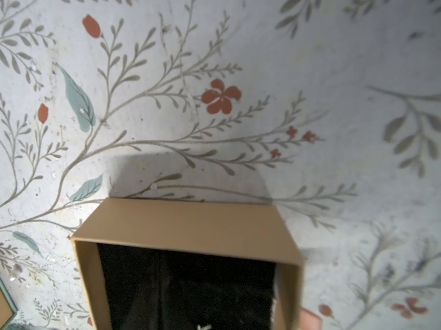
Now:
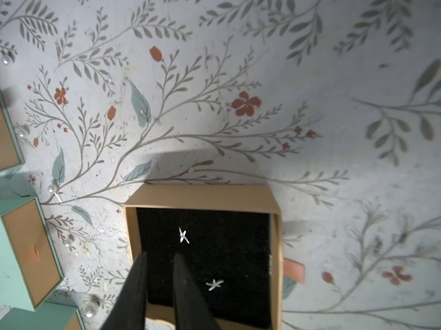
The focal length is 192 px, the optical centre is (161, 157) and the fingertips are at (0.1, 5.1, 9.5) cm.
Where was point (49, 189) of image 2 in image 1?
out of view
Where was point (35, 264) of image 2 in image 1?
out of view
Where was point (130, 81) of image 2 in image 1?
[62, 68]
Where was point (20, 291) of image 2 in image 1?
out of view
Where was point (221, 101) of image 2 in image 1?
[187, 94]
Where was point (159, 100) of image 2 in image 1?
[103, 95]
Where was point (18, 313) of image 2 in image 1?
out of view
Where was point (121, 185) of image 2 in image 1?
[68, 207]
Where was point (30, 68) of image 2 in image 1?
out of view
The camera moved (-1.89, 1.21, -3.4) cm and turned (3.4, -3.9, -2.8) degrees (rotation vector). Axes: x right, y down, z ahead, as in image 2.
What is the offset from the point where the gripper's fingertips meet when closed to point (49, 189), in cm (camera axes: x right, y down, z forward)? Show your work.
Match in image 1: out of view, so can't triangulate
Depth ~ 17.4 cm
Right of the camera = (x - centre x) * depth / focal length = (49 - 161) * 17.4 / 192 = -10.1 cm
Down from the camera = (y - centre y) * depth / focal length = (189 - 157) * 17.4 / 192 = 2.9 cm
From the fingertips = (right, down, depth) - fingertips = (-10.1, 2.9, 17.4) - (0.1, 5.1, 9.5) = (-10.2, -2.2, 7.9) cm
Between the fingers? no
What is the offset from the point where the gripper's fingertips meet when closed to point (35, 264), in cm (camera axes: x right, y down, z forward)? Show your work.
Match in image 1: out of view, so can't triangulate
Depth ~ 18.0 cm
Right of the camera ~ -11.9 cm
Down from the camera ~ 9.4 cm
From the fingertips = (right, down, depth) - fingertips = (-11.9, 9.4, 18.0) - (0.1, 5.1, 9.5) = (-12.0, 4.3, 8.5) cm
Between the fingers? no
